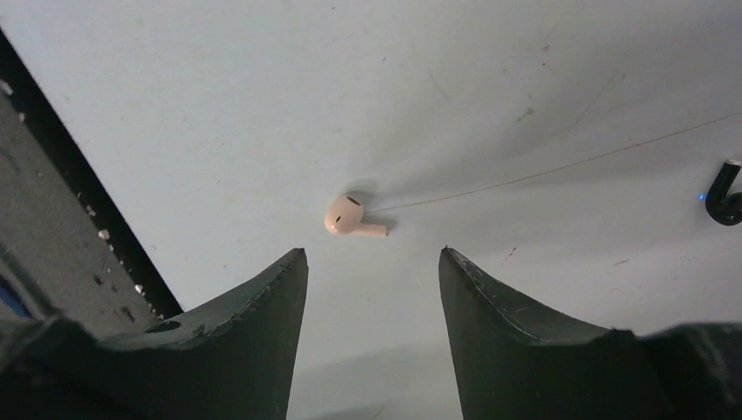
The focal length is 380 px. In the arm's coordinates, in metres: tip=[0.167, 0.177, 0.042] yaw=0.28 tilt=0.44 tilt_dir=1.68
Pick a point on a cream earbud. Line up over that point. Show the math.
Cream earbud: at (344, 216)
Going straight down, the gripper lands at: (368, 219)
Offset right in the picture ~ -0.010 m
Offset up in the picture ~ 0.004 m
Picture right, in the arm's axes = (cos(yaw), sin(yaw)) = (cos(0.28), sin(0.28)) = (0.961, 0.276)
Picture up, in the arm's axes = (-sin(yaw), cos(yaw)) = (-0.276, 0.961)
Move = offset right * picture right + offset up * picture up = -0.010 * (0.961, 0.276) + 0.004 * (-0.276, 0.961) = (-0.011, 0.001) m
Target = tip + move = (0.167, 0.177) + (-0.011, 0.001) = (0.156, 0.178) m
Distance to move = sqrt((-0.011)**2 + 0.001**2) = 0.011 m
Lined up before the move (within 0.02 m)? 0.011 < 0.02, so yes
